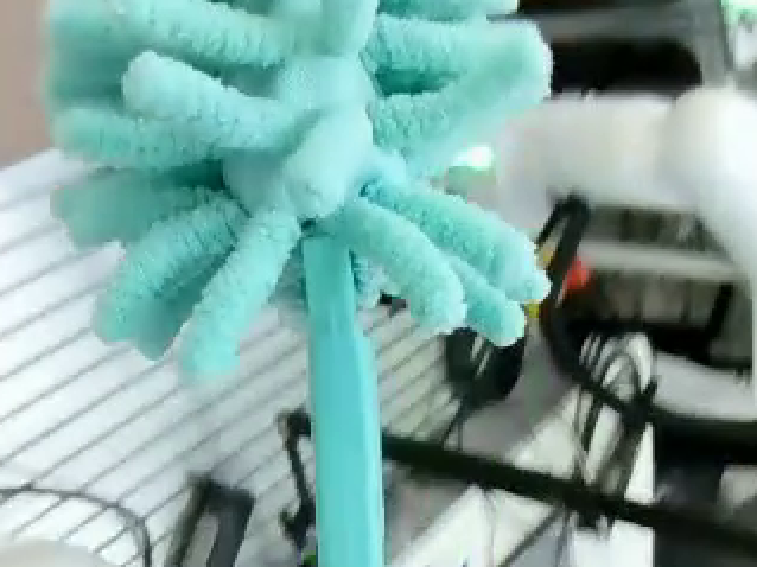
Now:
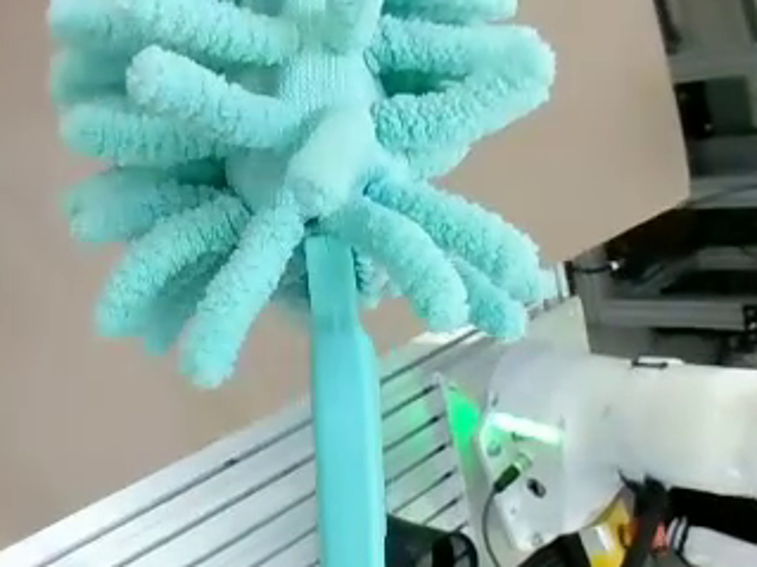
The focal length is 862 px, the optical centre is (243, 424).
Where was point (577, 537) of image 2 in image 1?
hidden
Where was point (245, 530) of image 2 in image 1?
hidden
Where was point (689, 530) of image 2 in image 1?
[602, 349]
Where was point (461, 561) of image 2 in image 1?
hidden
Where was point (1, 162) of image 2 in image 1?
out of view
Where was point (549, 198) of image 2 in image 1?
out of view
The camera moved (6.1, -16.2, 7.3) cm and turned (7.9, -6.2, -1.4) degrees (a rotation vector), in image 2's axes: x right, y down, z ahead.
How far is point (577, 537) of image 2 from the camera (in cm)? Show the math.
In image 1: hidden, so can't triangulate
Depth by eye ≈ 91.2 cm
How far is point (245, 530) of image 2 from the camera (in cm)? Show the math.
In image 1: hidden, so can't triangulate
Depth by eye ≈ 69.2 cm
